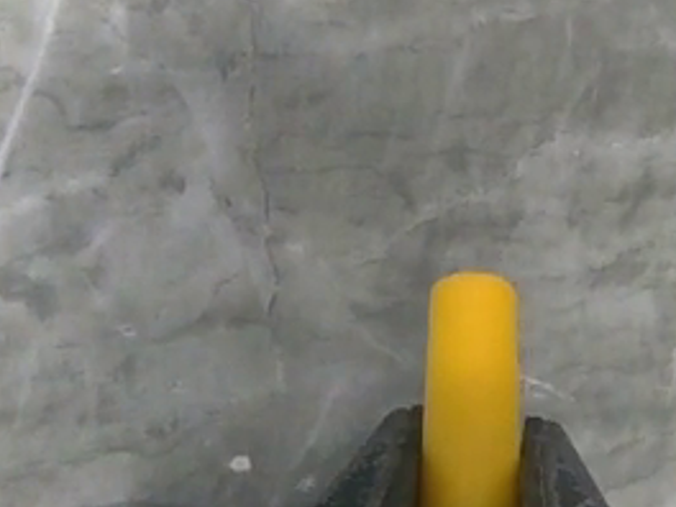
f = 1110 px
closer: the spot at pixel (505, 72) or the yellow marker cap located at (469, 341) ... The yellow marker cap located at (469, 341)
the spot at pixel (390, 154) depth estimate ... 16.9 cm
the spot at pixel (249, 405) z-depth ... 16.8 cm
the spot at pixel (643, 101) observed depth ... 17.8 cm
the yellow marker cap located at (469, 341) ↔ the spot at pixel (643, 101) distance ... 7.2 cm
viewer distance to the spot at pixel (451, 188) ... 17.2 cm
